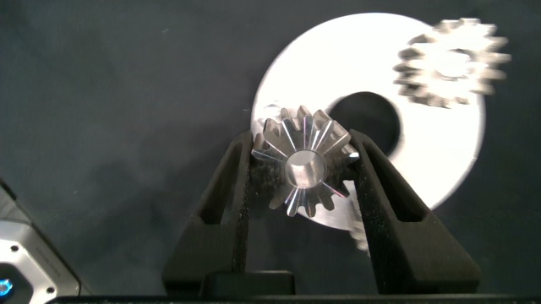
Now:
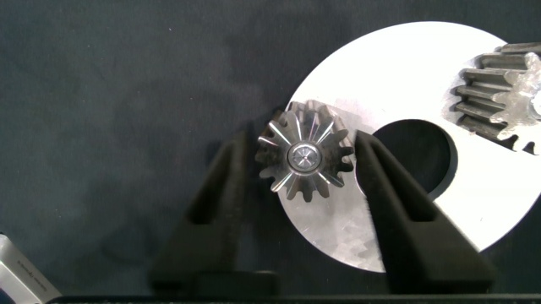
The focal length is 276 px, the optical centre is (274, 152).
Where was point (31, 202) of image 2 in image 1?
[55, 184]
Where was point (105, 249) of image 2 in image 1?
[115, 225]
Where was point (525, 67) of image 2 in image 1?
[434, 40]
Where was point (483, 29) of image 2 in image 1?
[410, 16]
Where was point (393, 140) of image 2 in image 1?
[350, 112]
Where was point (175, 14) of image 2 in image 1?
[170, 20]
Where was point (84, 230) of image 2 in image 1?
[98, 208]
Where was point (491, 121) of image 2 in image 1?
[414, 83]
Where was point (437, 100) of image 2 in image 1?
[380, 75]
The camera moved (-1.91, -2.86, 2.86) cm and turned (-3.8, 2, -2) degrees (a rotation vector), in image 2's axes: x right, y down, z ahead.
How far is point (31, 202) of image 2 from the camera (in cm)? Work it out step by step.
Same point in image 1: (55, 184)
Lens distortion: small
Without the rotation = (55, 184) rotated by (3.8, -2, 2) degrees = (39, 158)
Parallax in y = 158 − 202 = -44 px
Pixels from centre = 158 − 152 = 6 px
Depth = (focal length × move down − pixels from centre × move ahead) ÷ parallax = (276 × (-2.86) − 6 × 2.86) ÷ (-44) = (-789.36 − 17.16) ÷ (-44) = -806.52 ÷ (-44) = 18.3 cm
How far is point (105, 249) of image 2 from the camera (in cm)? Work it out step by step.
Same point in image 1: (115, 225)
Lens distortion: small
Without the rotation = (115, 225) rotated by (3.8, -2, 2) degrees = (102, 201)
Parallax in y = 201 − 249 = -48 px
Pixels from centre = 201 − 152 = 49 px
Depth = (focal length × move down − pixels from centre × move ahead) ÷ parallax = (276 × (-2.86) − 49 × 2.86) ÷ (-48) = (-789.36 − 140.14) ÷ (-48) = -929.5 ÷ (-48) = 19.4 cm
